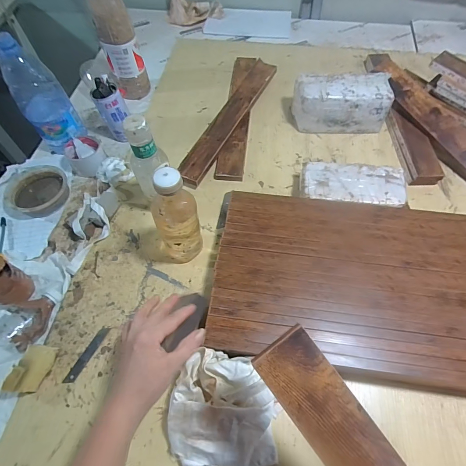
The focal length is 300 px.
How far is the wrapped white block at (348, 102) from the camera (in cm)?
74.0
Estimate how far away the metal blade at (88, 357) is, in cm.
50.3
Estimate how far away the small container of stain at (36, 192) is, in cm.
66.4
